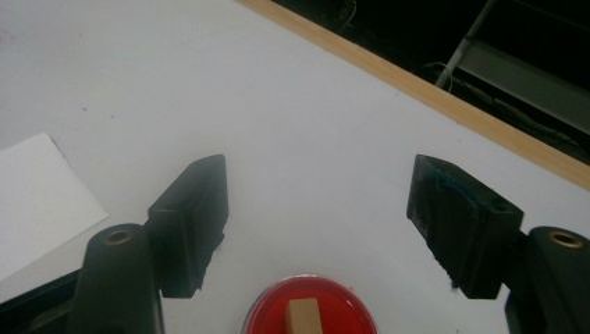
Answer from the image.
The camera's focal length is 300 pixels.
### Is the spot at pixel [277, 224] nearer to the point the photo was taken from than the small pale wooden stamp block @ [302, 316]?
no

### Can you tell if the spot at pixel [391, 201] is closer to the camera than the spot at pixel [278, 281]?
no

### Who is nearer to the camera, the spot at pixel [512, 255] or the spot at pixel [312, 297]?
Comparing how far the spot at pixel [512, 255] and the spot at pixel [312, 297] are from the camera, the nearer is the spot at pixel [512, 255].

